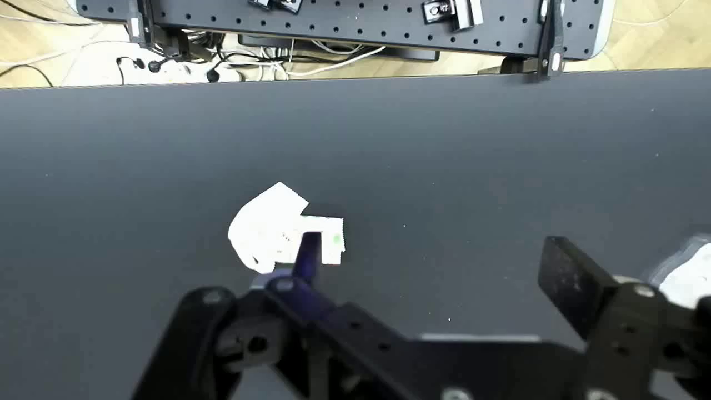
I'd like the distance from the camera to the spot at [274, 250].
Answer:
583mm, roughly.
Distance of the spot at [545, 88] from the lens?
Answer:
Somewhere near 564mm.
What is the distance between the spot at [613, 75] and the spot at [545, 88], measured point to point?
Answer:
97mm or so.
